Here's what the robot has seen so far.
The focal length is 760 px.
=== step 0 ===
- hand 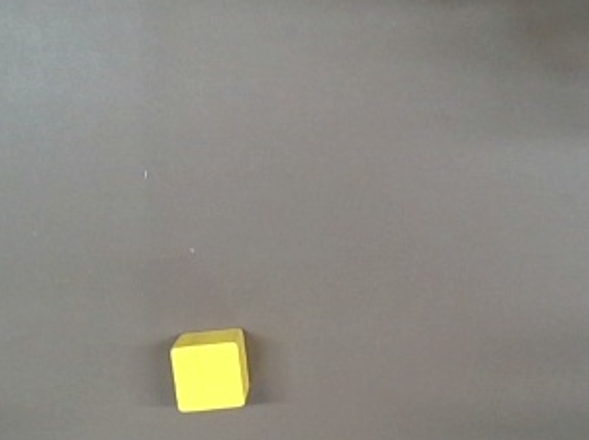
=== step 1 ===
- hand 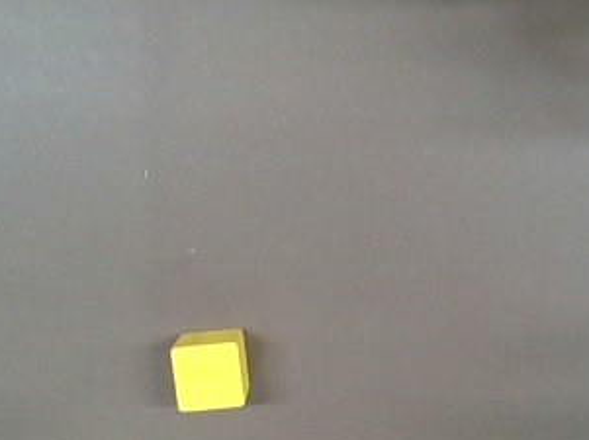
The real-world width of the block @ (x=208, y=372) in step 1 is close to 5 centimeters.
